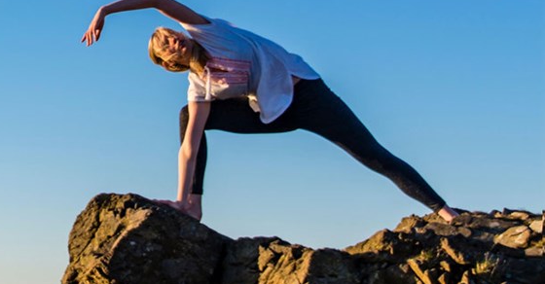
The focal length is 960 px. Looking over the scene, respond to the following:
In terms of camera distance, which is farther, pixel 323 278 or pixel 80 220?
pixel 80 220

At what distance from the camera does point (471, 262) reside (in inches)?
329

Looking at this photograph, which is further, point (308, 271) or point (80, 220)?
point (80, 220)

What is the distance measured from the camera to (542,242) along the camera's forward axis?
8.82 m

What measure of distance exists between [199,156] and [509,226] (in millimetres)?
3174

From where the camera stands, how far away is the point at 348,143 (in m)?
9.82

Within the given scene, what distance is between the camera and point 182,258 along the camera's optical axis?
9.18 m

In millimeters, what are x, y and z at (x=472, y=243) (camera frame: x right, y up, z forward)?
(1807, -920, 8707)

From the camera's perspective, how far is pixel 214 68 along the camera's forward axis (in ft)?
30.5

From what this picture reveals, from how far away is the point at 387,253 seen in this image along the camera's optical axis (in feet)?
28.3

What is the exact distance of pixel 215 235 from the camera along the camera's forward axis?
9463mm

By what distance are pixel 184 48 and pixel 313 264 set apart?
2393 millimetres

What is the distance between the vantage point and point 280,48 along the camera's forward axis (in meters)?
9.74

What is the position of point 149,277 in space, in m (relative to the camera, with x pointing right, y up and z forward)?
(-1.17, -1.29, 9.07)

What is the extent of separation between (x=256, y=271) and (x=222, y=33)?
2.33 meters

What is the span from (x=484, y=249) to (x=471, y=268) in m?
0.32

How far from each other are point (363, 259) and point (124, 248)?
2278 mm

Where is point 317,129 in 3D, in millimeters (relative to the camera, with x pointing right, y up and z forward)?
(465, 125, 9854)

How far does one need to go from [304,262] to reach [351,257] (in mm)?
437

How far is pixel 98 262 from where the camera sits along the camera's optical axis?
30.0 feet
